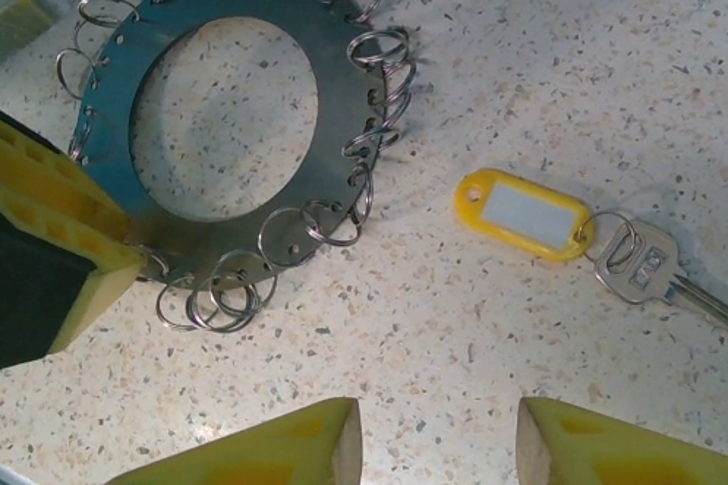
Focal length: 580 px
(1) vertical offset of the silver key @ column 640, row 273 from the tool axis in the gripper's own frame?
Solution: 0.026 metres down.
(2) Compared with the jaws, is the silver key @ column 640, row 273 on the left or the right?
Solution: Right.
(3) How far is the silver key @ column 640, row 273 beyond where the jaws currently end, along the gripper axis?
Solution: 0.088 metres.
